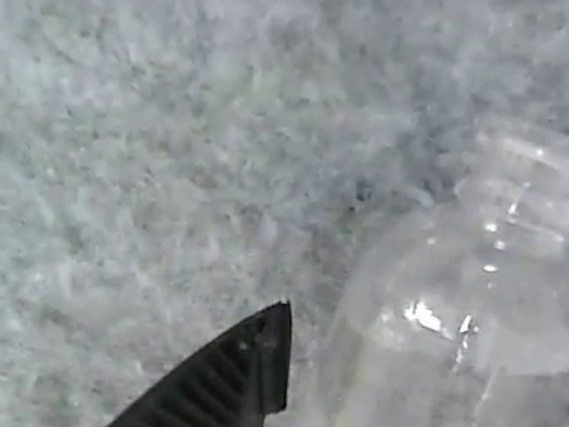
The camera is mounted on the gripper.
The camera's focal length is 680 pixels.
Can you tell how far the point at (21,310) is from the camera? Estimated at 14 cm.
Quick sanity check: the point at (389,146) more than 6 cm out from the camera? yes
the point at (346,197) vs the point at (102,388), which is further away the point at (102,388)
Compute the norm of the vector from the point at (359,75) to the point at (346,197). Just about 2 cm.
